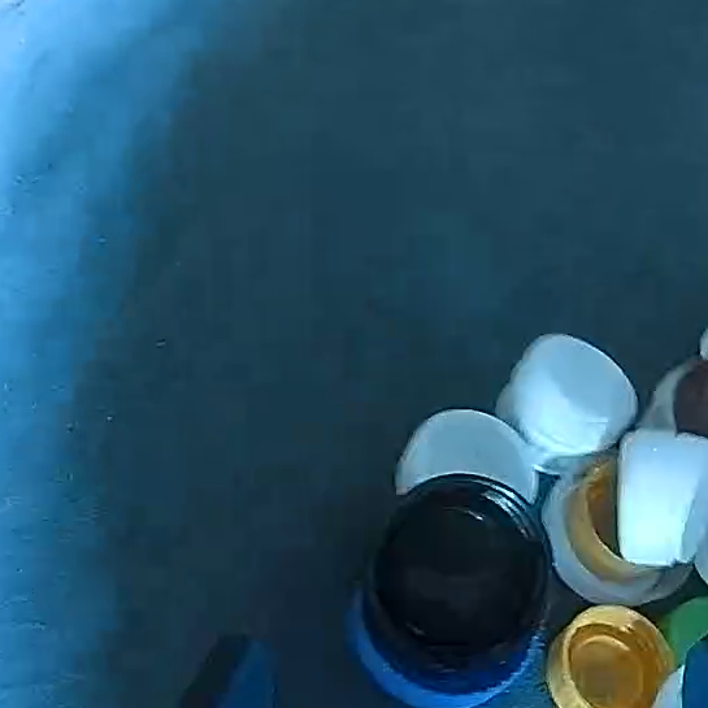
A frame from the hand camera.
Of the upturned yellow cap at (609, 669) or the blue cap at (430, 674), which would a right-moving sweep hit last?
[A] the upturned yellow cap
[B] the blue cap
A

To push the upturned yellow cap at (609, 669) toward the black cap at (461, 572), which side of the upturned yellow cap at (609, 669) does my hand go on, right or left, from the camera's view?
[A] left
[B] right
B

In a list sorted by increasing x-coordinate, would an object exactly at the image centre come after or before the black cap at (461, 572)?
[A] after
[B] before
B

